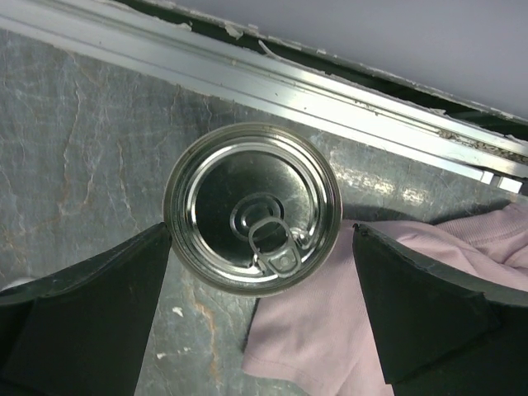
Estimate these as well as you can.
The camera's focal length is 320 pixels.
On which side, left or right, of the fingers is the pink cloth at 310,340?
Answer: Right.
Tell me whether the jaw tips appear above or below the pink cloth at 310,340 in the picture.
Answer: Above.
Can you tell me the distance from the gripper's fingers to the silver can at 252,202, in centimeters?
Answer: 1.6 centimeters.
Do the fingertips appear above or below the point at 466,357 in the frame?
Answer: Above.
